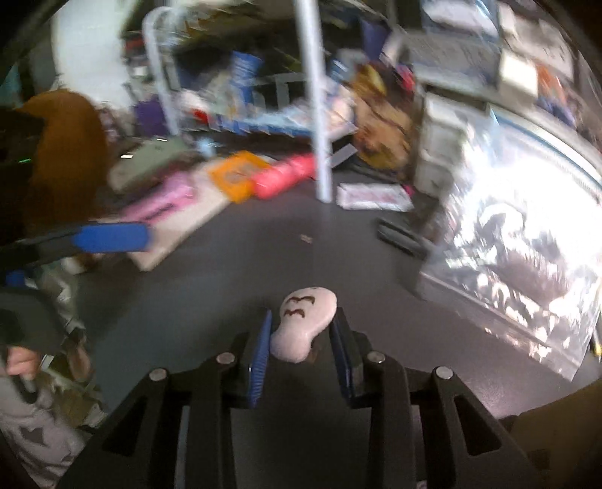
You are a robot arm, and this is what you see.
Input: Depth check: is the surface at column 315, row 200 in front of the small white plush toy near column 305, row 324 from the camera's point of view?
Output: no
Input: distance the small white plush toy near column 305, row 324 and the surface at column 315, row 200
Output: It's about 18.6 centimeters.
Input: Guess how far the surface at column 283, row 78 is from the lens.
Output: 18.9 centimeters from the camera.
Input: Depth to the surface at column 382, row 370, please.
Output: That's 7.0 centimeters.
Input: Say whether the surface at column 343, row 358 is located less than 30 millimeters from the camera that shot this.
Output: no
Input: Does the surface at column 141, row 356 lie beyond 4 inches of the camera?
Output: yes
